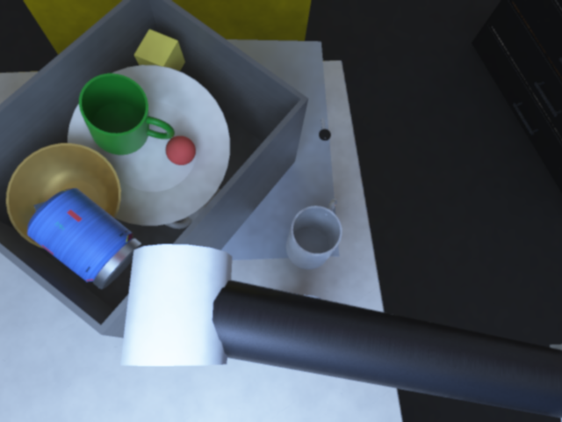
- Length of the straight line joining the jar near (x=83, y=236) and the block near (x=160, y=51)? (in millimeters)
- 303 millimeters
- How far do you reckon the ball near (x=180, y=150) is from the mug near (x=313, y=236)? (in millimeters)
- 282 millimeters
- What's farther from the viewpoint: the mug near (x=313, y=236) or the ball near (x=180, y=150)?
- The mug
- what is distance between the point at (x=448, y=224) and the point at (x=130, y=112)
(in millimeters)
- 1260 millimeters
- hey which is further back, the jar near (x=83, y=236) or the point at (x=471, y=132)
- The point at (x=471, y=132)
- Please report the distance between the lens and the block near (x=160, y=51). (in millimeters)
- 685 millimeters
